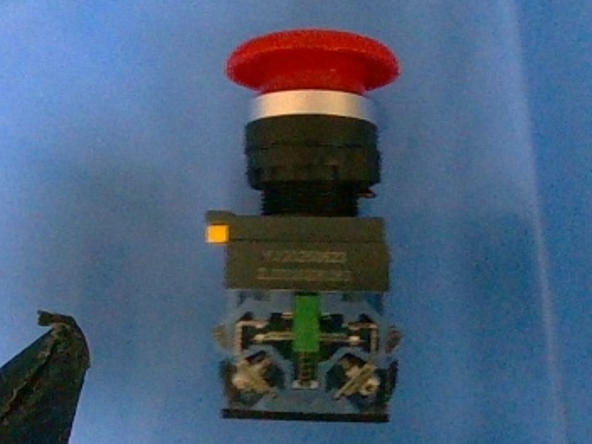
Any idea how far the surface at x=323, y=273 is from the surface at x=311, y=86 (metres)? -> 0.037 m
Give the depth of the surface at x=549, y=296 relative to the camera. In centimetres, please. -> 15.7 cm
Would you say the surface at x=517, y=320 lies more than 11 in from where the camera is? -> no
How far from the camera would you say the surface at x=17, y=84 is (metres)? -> 0.174 m
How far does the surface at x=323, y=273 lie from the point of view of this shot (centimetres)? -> 12.9 cm
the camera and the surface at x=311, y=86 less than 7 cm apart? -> no
